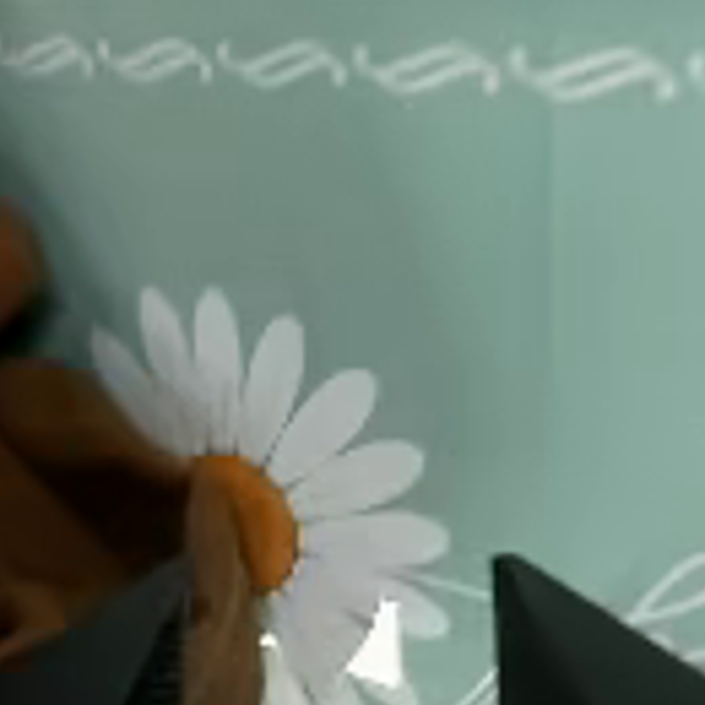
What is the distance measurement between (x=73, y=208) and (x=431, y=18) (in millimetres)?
117

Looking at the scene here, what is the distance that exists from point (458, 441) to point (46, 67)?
14.3 cm

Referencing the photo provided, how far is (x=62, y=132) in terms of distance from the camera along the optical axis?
1.051 ft

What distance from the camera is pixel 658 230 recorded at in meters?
0.244

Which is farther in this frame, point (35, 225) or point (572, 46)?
point (35, 225)

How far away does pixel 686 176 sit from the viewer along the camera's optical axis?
0.781 ft

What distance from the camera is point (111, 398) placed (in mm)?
334

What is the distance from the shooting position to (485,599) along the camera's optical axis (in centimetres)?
28.9

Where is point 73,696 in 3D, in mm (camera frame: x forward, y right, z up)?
(139, -31, -39)

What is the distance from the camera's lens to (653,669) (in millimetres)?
149

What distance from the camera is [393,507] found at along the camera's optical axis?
0.296m

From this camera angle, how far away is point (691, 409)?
250 mm

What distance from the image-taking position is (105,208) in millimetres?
320

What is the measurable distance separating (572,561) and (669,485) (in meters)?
0.030

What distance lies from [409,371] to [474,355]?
1.8cm

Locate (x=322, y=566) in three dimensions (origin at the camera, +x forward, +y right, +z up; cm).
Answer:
(31.2, -0.7, -5.4)

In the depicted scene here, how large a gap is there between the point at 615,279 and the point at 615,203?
0.015 metres

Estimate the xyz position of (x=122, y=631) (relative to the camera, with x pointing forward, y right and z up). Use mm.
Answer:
(159, -30, -36)

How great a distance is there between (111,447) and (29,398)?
0.088ft
